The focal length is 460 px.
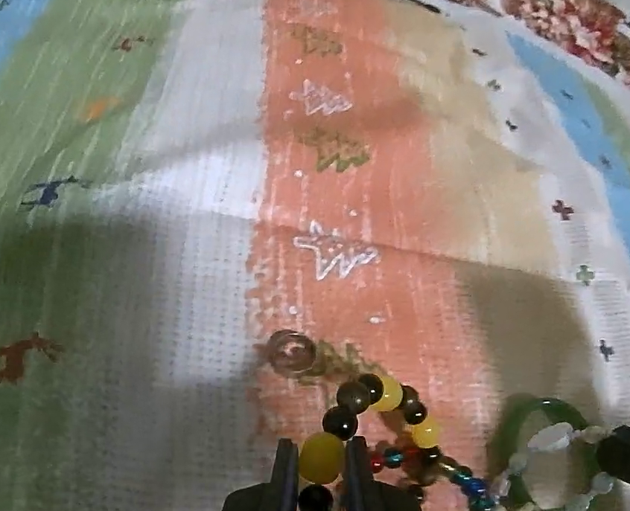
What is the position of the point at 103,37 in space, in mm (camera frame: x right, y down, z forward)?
(-153, -169, 287)

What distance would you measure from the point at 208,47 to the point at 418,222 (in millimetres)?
196

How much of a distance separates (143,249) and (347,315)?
0.100m

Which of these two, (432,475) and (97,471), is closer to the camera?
(97,471)

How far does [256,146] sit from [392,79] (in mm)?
166

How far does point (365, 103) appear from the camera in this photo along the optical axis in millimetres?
318

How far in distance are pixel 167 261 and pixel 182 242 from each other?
0.040ft

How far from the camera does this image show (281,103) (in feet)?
0.950

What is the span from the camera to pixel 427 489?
0.175m

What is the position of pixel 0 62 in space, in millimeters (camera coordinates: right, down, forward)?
(-220, -151, 250)

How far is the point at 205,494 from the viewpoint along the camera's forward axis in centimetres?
14.9

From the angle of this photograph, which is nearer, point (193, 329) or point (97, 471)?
point (97, 471)

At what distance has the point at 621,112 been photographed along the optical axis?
56.3 cm

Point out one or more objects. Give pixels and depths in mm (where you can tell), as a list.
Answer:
- striped cloth [134, 165]: 218 mm
- pale bracelet [558, 499]
- yellow-and-dark bracelet [375, 401]

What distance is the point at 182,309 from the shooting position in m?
0.190

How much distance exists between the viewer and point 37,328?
0.163m

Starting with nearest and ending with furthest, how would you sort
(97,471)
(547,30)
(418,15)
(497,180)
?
1. (97,471)
2. (497,180)
3. (418,15)
4. (547,30)

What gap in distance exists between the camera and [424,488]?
17.5 centimetres
